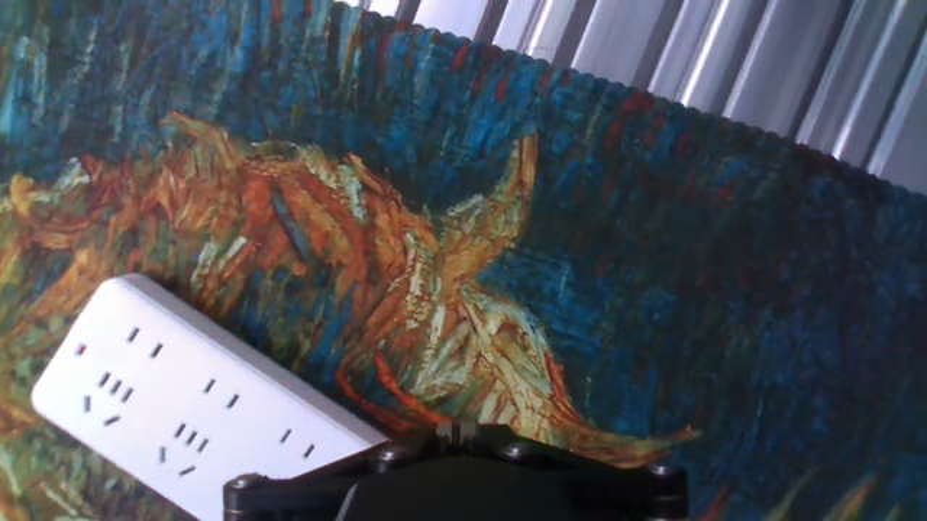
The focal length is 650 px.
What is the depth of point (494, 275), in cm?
32.5
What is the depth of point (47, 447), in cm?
33.0
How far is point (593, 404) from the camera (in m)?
0.33
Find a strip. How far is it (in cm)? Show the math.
Location: (190, 405)
Edge pixels: (156, 493), (252, 349)
Apparent size = √((252 - 156)² + (493 - 349)²) = 173 px
True size ≈ 7.7 cm
Depth = focal length × true size / apparent size = 650 × 7.7 / 173 = 28.9 cm
